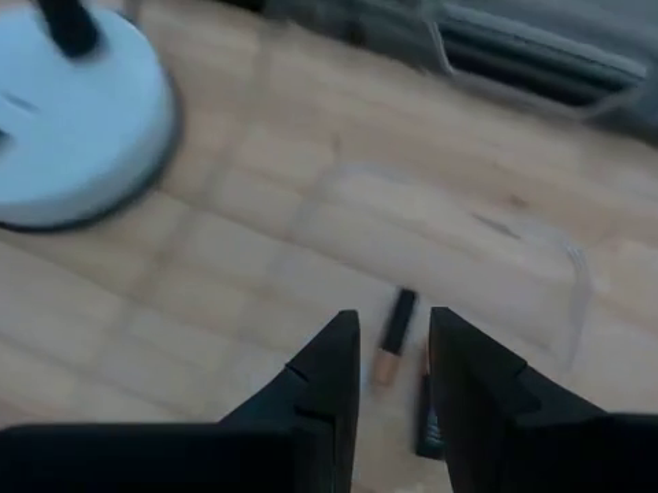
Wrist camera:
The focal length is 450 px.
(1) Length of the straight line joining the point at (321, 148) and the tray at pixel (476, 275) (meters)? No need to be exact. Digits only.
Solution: 0.10
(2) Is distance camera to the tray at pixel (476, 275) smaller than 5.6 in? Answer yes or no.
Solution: no
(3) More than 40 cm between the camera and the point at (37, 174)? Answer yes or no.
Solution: no
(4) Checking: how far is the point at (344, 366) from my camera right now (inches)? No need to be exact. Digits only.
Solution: 3
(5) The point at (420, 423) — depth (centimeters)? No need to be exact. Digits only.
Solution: 19
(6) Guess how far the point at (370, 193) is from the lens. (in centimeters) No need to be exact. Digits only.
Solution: 23
